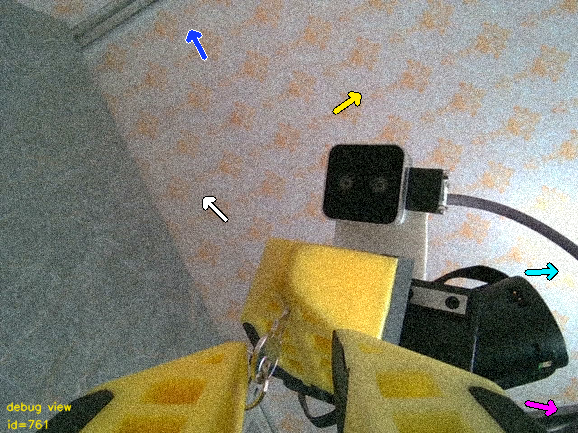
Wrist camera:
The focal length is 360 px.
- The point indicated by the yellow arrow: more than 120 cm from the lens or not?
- No.
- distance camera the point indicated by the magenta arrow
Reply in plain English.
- Roughly 67.5 cm.
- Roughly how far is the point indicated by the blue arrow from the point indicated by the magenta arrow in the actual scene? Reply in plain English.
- That's roughly 99.2 cm.
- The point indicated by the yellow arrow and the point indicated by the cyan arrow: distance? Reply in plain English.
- They're about 46.1 cm apart.
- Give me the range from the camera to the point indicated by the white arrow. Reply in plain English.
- 71.5 cm, roughly.
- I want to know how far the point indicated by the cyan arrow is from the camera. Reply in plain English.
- Depth: 61.1 cm.
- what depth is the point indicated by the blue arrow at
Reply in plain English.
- Its depth is about 65.5 cm.
